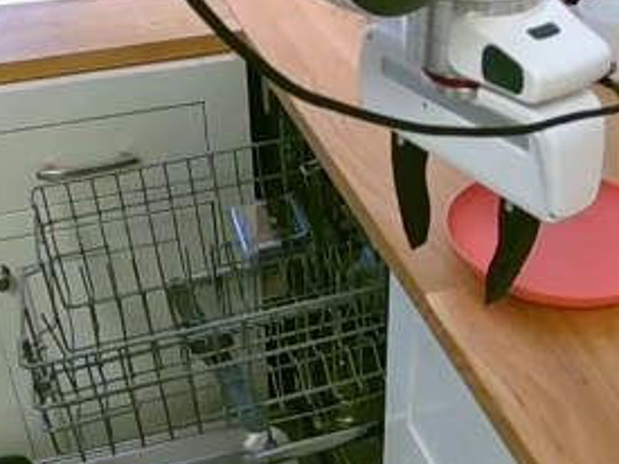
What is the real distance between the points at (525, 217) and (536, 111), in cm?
9.5
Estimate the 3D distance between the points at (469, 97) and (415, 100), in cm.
5.3
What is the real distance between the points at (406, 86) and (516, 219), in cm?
12.0
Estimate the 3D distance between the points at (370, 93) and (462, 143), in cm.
9.9
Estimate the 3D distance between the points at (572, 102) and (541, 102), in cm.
2.6
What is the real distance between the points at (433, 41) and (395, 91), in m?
0.095
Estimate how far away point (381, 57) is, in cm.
60.6
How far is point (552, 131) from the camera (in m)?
0.486
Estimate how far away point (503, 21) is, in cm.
49.7
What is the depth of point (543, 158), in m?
0.502
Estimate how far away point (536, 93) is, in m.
0.475
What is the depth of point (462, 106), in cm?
55.6
